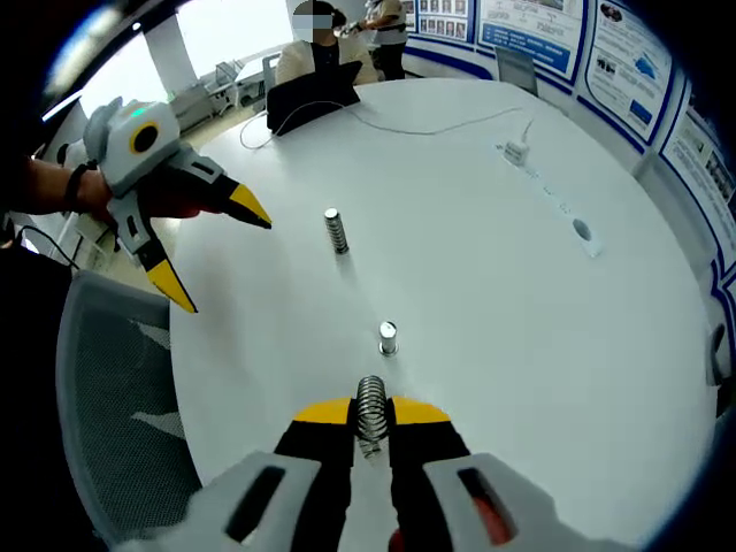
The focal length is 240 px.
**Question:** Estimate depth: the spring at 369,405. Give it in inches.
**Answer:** 4.3 inches

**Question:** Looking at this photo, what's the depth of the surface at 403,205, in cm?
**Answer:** 28.7 centimeters

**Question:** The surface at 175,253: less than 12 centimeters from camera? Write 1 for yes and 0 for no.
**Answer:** 0

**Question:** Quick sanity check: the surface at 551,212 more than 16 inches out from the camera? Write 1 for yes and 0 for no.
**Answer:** 0

